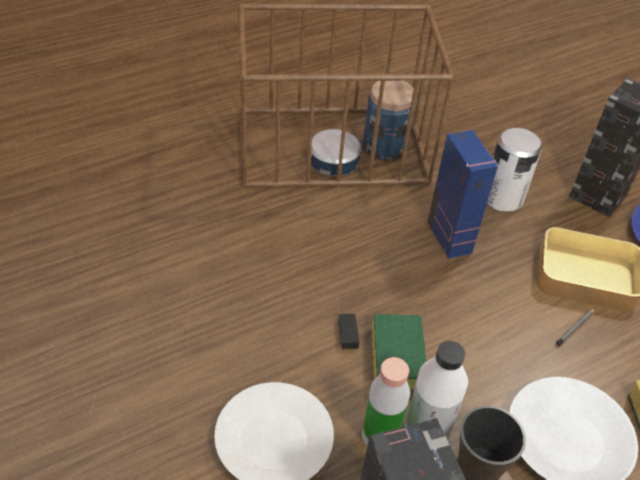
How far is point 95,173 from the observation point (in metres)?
1.24

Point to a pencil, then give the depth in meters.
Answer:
[574,327], 1.068 meters

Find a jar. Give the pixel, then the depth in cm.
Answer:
(389, 119), 122.8 cm

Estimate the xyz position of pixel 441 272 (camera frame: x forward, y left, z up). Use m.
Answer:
(1.133, -0.177, -0.047)

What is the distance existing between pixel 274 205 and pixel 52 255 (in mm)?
335

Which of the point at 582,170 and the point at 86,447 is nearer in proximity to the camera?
the point at 86,447

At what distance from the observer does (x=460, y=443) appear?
2.879 feet

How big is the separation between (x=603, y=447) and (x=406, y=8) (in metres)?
0.71

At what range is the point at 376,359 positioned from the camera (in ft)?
3.24

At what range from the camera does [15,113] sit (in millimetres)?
1327

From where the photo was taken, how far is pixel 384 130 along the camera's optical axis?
124.6 centimetres

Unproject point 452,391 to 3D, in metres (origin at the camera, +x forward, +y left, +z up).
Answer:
(0.847, -0.144, -0.165)

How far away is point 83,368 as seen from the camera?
987 millimetres

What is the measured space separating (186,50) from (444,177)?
0.64 meters

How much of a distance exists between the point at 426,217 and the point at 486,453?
40.3cm

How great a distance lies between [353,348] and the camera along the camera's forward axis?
3.381 ft

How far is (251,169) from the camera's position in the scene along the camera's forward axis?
1263mm

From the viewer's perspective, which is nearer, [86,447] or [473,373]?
[86,447]

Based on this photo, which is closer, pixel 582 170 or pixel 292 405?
pixel 292 405
